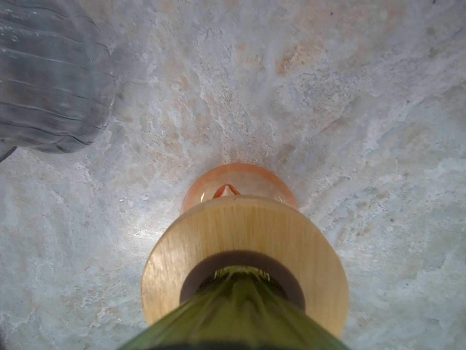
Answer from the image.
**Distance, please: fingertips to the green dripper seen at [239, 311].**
approx. 0.028 metres

